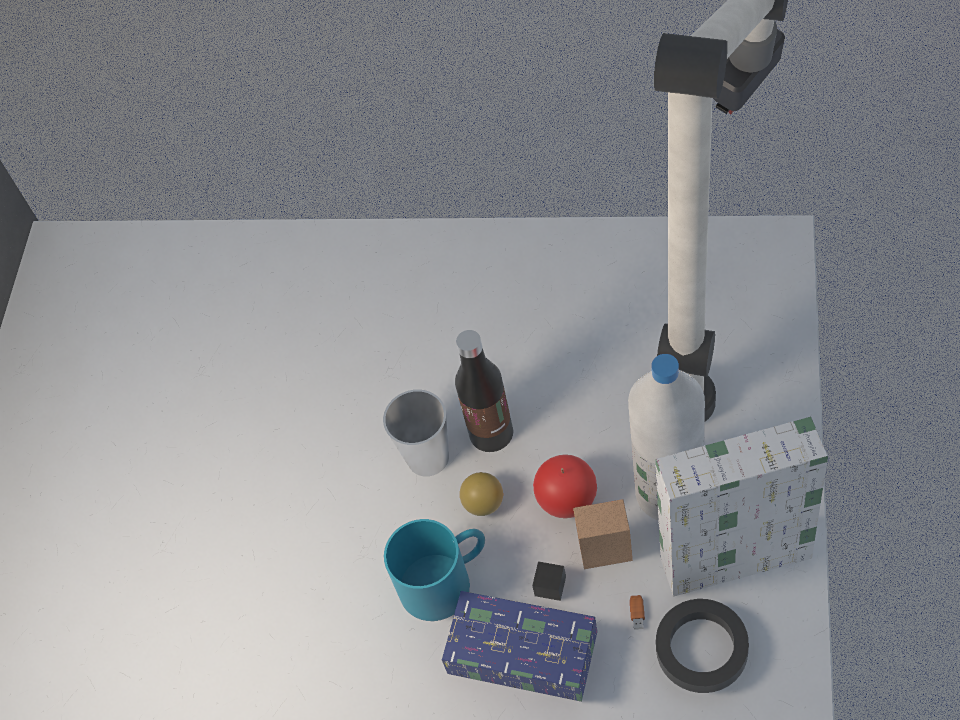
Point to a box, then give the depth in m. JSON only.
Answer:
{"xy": [603, 534], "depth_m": 1.761}

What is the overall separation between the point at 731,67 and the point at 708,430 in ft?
1.549

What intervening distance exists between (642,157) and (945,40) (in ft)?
2.483

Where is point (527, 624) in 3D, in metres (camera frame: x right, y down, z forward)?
(0.057, 0.319, 1.757)

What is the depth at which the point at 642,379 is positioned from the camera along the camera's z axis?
1.674m

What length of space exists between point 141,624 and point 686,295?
0.813 metres

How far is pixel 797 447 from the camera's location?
5.222 ft

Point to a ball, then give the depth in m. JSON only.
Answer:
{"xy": [481, 494], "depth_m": 1.854}

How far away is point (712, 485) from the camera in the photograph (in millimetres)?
1580

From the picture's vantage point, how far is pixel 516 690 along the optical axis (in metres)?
1.767

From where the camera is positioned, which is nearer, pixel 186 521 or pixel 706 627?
pixel 706 627

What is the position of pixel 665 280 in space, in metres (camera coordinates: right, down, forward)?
(0.262, -0.112, 2.056)

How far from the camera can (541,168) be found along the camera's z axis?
3.286 metres

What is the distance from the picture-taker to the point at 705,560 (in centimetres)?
173.5

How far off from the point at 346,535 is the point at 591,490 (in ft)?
1.081

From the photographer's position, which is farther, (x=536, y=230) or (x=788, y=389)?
(x=536, y=230)

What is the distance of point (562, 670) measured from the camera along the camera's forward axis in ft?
5.645

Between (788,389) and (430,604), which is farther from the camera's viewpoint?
(788,389)

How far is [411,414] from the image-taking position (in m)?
1.916
